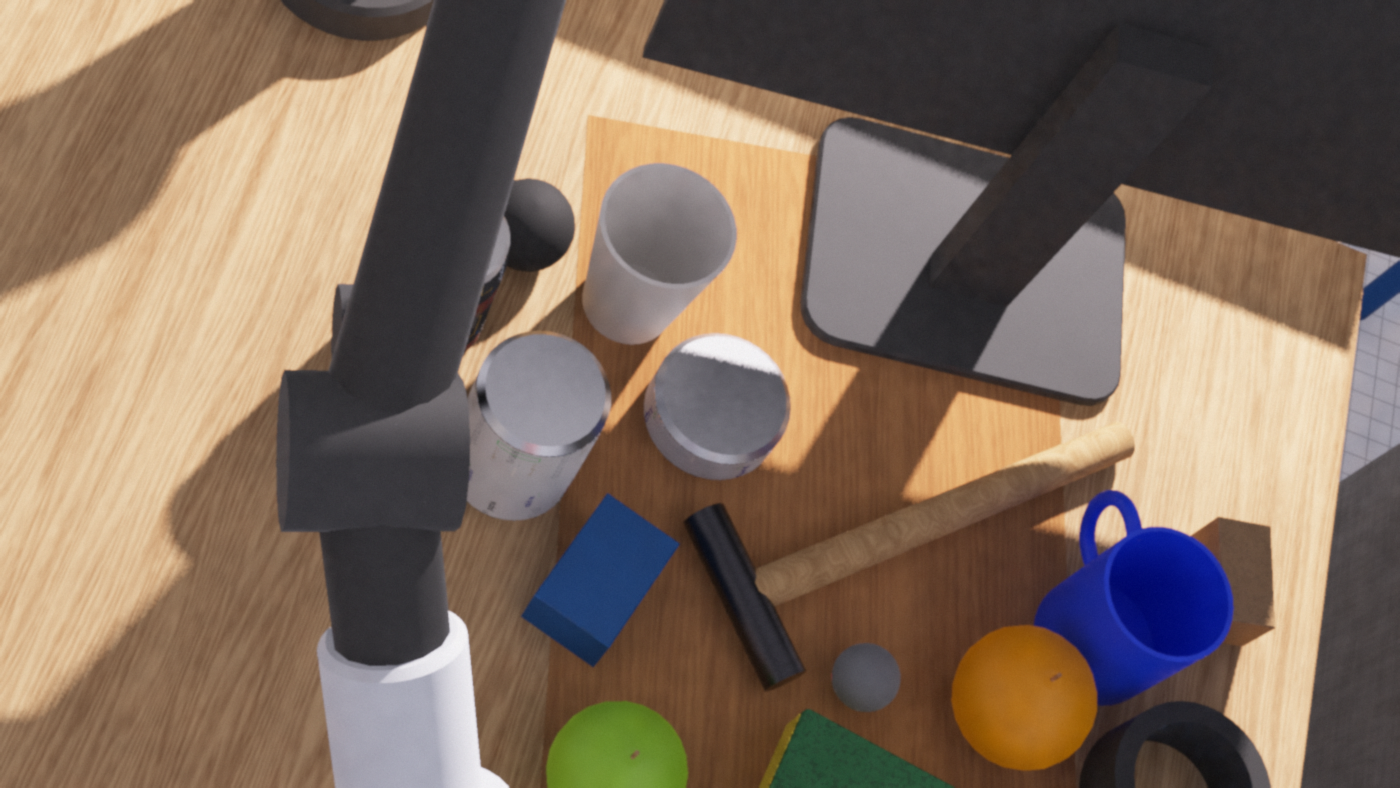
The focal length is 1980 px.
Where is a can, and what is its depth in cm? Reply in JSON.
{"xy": [717, 406], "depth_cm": 117.7}
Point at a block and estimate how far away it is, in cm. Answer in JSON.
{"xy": [600, 580], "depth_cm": 110.6}
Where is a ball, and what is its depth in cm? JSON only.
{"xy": [538, 225], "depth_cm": 117.2}
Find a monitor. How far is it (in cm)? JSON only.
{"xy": [1072, 137], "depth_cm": 111.2}
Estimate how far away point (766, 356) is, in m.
1.201
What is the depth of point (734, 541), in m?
1.155
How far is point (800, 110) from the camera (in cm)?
132.2
